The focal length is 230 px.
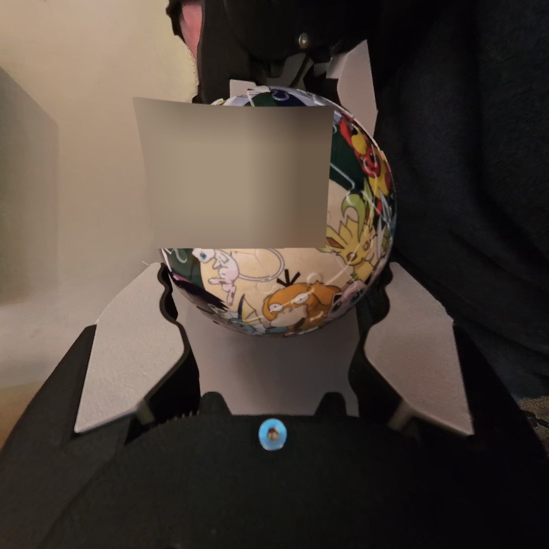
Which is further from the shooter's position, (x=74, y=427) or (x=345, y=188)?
(x=345, y=188)

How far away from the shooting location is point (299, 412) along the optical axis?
0.202 meters

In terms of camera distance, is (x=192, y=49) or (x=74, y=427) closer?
(x=74, y=427)

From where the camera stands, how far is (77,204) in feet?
0.591

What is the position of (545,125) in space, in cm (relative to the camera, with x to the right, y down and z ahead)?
(12.3, -6.7, 10.5)

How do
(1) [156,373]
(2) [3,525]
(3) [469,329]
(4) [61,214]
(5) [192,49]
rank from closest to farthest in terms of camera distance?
(2) [3,525] → (1) [156,373] → (5) [192,49] → (4) [61,214] → (3) [469,329]

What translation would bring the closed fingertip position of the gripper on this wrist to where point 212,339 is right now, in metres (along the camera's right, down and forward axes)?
(-0.052, 0.065, 0.050)

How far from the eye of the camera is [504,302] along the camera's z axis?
15.9 centimetres

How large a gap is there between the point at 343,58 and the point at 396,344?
0.521ft

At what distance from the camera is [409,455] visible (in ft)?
0.150

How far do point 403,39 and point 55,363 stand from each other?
1.062ft

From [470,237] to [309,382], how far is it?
164mm

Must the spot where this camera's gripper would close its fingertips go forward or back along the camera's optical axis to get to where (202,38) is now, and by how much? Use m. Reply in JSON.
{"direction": "back", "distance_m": 0.039}

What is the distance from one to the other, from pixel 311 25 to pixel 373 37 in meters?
0.046

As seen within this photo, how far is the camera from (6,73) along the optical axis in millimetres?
176

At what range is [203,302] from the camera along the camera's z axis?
0.322 feet

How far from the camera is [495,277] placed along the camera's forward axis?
15.1cm

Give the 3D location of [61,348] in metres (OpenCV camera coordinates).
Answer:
(-0.158, 0.055, 0.171)

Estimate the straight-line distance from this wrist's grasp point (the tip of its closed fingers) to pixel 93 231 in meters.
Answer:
0.149

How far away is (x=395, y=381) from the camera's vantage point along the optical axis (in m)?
0.063

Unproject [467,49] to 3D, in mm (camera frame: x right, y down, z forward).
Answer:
(105, -123, 125)

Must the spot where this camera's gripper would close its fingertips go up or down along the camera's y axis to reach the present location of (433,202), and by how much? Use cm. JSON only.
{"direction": "up", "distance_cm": 4.0}

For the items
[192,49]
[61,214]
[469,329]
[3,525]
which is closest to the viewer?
[3,525]

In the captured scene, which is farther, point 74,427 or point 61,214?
point 61,214

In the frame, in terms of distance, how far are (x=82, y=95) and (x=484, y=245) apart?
0.316 m

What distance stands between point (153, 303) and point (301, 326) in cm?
6.1

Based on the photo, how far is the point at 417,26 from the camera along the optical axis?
5.47 inches
